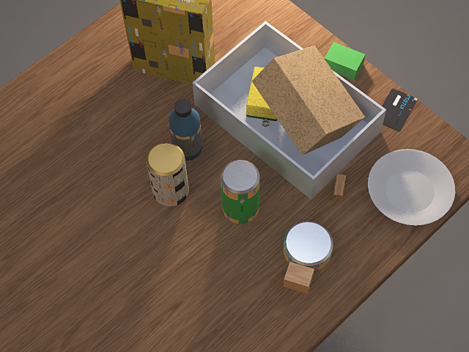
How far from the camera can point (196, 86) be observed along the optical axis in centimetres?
157.9

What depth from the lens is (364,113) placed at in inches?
63.03

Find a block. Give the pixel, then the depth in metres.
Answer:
[298,277], 1.436 metres

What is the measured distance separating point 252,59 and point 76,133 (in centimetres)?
37.6

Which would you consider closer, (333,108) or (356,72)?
(333,108)

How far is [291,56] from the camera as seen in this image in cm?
152.5

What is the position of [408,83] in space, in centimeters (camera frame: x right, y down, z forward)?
(50.3, -26.8, 245.9)

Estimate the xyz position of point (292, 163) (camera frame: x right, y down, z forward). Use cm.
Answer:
(10.3, -2.1, 149.8)

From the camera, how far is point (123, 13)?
5.042 feet

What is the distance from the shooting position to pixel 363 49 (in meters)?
2.52

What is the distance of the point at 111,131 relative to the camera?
1.62 m

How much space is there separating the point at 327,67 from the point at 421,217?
323mm

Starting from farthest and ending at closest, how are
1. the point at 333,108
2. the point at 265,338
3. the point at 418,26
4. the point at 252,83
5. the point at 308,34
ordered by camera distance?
1. the point at 418,26
2. the point at 308,34
3. the point at 252,83
4. the point at 333,108
5. the point at 265,338

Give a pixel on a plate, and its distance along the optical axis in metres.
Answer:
(411, 187), 1.549 metres

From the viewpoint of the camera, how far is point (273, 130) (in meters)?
1.61

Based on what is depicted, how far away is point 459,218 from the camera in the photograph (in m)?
2.25

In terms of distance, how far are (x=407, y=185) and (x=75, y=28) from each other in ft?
4.52

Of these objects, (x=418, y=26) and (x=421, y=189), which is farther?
(x=418, y=26)

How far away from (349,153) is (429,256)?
0.76 meters
